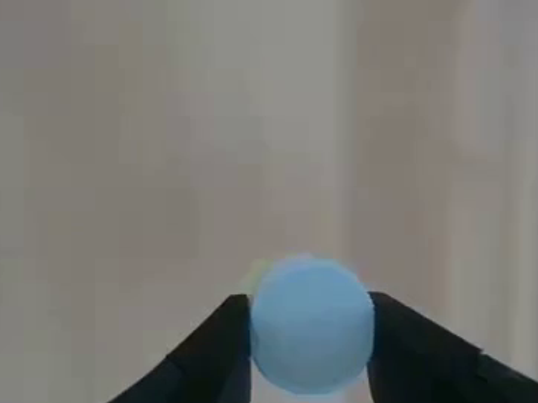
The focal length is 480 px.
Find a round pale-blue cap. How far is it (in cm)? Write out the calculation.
Position in the image: (312, 307)
Endpoints: (312, 258), (312, 393)
Size in the image = 393 - 258 = 135 px
Physical size ≈ 2.6 cm
Depth = focal length * physical size / size in the image = 480 * 2.6 / 135 = 9.2 cm
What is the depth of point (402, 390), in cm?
8.0
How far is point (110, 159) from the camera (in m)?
0.209
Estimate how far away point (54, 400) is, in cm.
22.2
